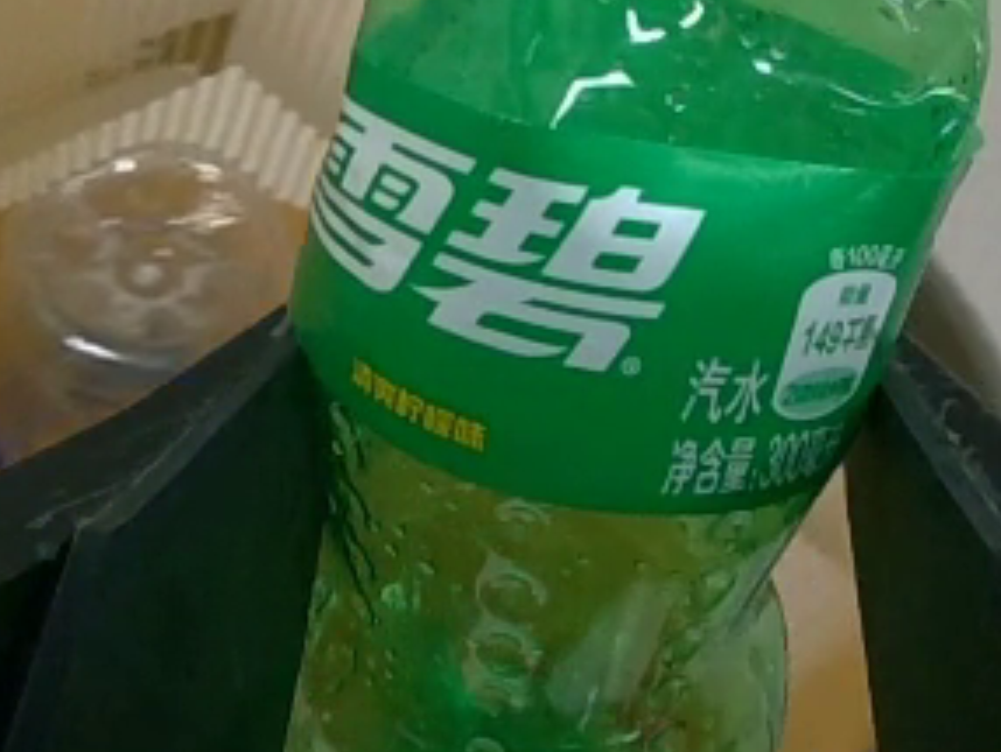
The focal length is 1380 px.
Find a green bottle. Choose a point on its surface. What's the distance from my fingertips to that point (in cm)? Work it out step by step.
Where the fingertips would meet: pixel (587, 355), depth ≈ 14.9 cm
Green bottle: pixel (649, 155), depth ≈ 10.3 cm
Forward = object depth - fingertip depth = 10.3 - 14.9 = -4.6 cm
Right of the fingertips ≈ 0.6 cm
Down from the fingertips ≈ -2.0 cm
Distance = sqrt(forward^2 + right^2 + down^2) = sqrt((-4.6)^2 + 0.6^2 + (-2.0)^2) = 5.1 cm
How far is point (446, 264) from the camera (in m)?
0.109
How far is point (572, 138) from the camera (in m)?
0.103
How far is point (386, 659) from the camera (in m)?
0.135
